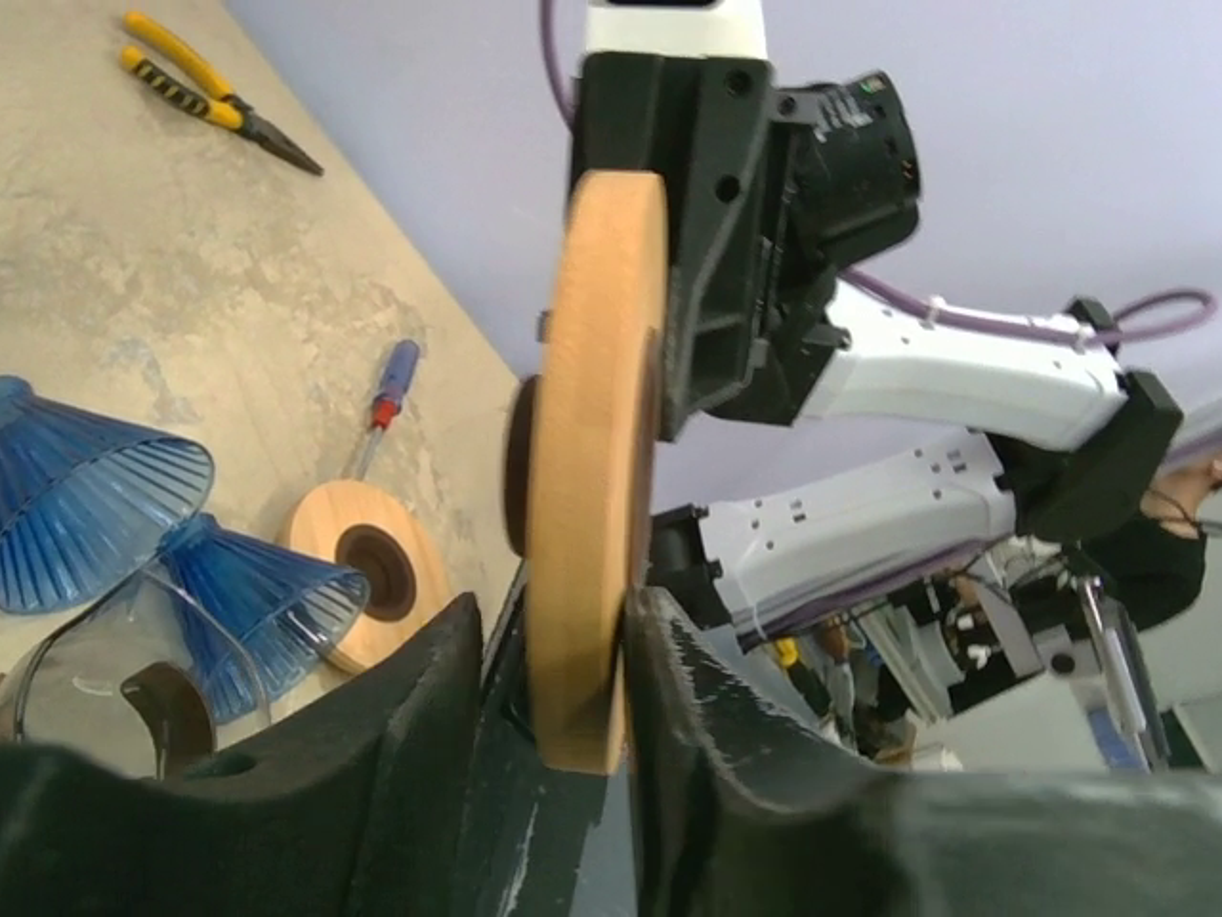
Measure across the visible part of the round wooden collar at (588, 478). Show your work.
True span ≈ 10.0 cm
Opposite edges: (563, 768), (615, 172)
Span in pixels = sqrt((615 - 563)^2 + (768 - 172)^2) = 598 px
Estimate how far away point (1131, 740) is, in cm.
65.4
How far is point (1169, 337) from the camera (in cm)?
73.0
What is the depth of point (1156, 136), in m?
0.65
